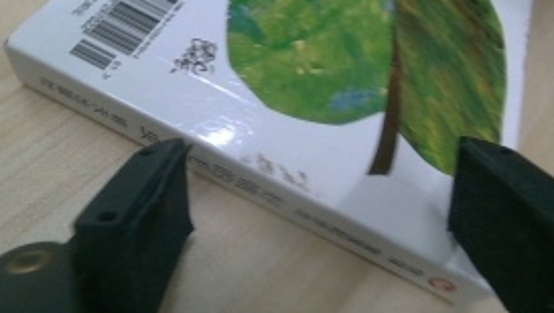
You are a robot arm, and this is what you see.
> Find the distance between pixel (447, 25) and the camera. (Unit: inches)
5.1 inches
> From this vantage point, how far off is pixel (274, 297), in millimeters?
106 millimeters
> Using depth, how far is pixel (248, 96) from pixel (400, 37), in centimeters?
5.1 centimeters
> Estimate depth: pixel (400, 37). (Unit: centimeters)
12.0 centimeters
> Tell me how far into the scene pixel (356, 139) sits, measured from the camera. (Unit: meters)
0.098 meters
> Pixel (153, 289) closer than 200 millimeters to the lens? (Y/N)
Y
